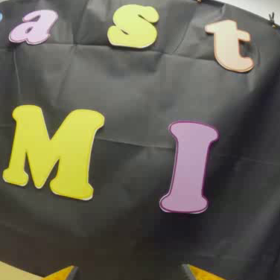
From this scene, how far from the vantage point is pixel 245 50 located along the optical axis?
2.816 feet

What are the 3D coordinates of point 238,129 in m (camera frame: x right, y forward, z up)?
(0.329, 0.784, 0.049)

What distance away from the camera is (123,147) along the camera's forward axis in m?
0.767

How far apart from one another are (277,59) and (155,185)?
76.1 cm

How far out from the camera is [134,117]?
0.786 meters

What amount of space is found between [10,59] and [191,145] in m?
0.802

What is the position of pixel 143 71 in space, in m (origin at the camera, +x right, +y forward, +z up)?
(0.014, 0.830, 0.273)

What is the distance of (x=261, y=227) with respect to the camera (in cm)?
73.0

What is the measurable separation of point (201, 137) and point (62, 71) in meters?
0.545

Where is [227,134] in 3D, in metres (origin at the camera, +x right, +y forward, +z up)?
(0.288, 0.775, 0.027)

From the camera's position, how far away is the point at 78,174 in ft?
2.489

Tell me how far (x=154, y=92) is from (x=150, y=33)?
0.293 meters

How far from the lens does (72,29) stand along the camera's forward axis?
34.34 inches

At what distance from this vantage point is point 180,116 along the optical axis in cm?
79.0

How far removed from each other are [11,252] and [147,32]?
3.540 ft

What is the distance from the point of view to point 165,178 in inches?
29.20

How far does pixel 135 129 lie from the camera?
77.8 centimetres

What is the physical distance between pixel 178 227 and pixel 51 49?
85.6 cm
